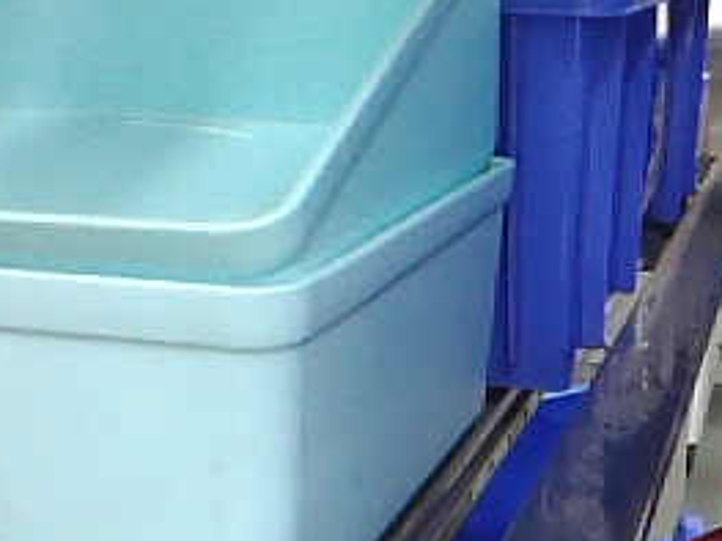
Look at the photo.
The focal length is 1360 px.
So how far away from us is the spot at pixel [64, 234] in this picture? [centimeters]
Close to 33.2 cm.

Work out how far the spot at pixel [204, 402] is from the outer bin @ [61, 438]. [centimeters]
Roughly 4.0 cm in a straight line.

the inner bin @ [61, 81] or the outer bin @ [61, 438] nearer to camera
The outer bin is nearer.

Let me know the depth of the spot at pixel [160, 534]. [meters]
Roughly 0.348 m from the viewpoint.

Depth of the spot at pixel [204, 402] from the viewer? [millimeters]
Roughly 334 mm from the viewpoint.

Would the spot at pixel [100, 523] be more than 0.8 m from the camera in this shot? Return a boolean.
False

